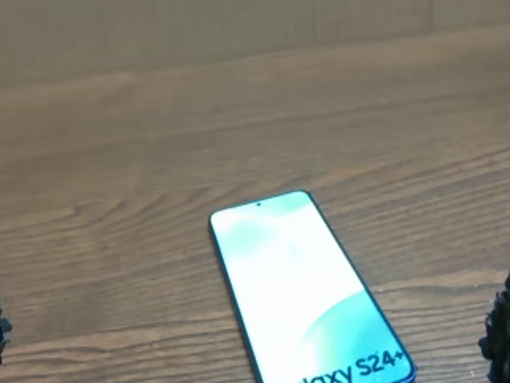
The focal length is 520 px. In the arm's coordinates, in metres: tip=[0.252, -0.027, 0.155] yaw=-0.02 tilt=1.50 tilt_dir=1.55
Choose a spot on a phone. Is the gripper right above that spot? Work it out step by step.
Phone: pixel (329, 356)
Spot straight below the gripper: below the image
Offset right in the image ~ 0.028 m
Offset up in the image ~ 0.101 m
Image right, in the arm's axes = (cos(yaw), sin(yaw)) = (cos(-0.02), sin(-0.02)) = (1.000, -0.020)
Image up, in the arm's axes = (-sin(yaw), cos(yaw)) = (0.020, 1.000)
Move = offset right * image right + offset up * image up = 0.028 * (1.000, -0.020) + 0.101 * (0.020, 1.000) = (0.030, 0.100) m
Goal = tip + move = (0.252, -0.027) + (0.030, 0.100) = (0.282, 0.073) m
Distance to move = sqrt(0.030**2 + 0.100**2) = 0.104 m
Lined up (within 0.02 m)? 0.104 >= 0.02, so no
